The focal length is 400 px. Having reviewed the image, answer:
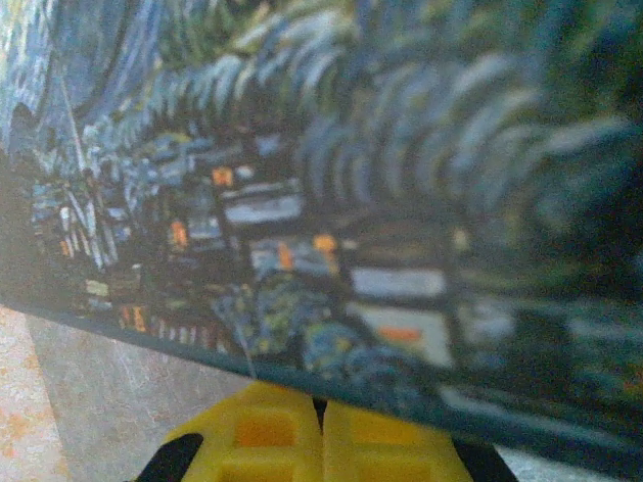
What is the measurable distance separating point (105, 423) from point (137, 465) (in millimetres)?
53

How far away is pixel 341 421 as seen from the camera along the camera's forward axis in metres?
0.067

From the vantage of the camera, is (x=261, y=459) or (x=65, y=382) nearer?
(x=261, y=459)

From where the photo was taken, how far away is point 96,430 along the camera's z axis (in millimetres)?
343

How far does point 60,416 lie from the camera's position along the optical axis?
1.379 feet

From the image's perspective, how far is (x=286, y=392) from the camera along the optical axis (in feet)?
0.250

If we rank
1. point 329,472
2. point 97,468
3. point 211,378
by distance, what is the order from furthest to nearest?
point 97,468, point 211,378, point 329,472

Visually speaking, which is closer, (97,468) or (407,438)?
(407,438)

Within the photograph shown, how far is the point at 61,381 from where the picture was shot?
388mm

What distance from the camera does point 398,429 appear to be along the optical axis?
6.3 cm

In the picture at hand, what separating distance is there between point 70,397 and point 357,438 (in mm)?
419

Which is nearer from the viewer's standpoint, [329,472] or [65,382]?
[329,472]

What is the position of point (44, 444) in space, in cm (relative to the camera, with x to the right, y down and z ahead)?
(-35.8, 26.4, 51.8)

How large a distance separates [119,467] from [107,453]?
23mm

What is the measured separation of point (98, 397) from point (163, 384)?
0.132 meters

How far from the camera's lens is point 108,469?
0.343 meters

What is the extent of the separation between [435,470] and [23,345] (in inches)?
24.57

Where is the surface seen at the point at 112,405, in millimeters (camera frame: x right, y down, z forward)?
(-157, 124, 301)

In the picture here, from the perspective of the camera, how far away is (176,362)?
216mm

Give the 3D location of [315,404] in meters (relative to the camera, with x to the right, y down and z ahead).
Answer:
(-0.001, 0.030, 0.073)

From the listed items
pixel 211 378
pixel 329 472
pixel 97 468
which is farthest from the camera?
pixel 97 468

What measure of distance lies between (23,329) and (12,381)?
0.064 metres

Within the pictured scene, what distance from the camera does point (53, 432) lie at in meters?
0.527
